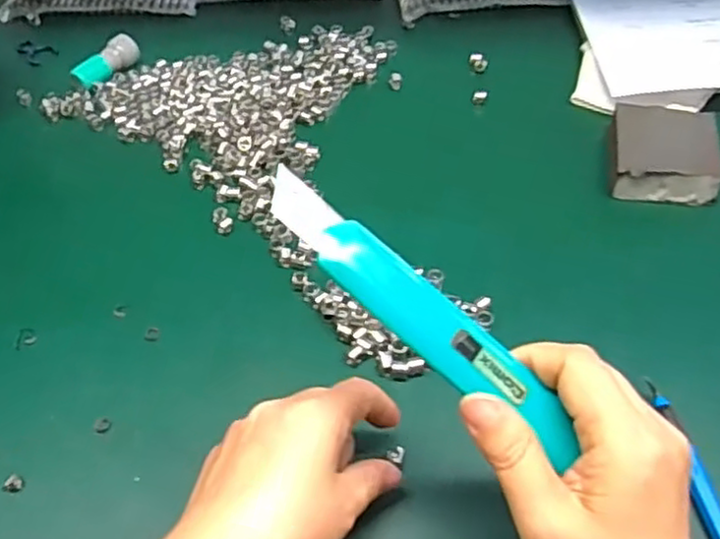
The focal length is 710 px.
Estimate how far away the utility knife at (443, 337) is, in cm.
26.2
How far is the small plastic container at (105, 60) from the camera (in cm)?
59.7
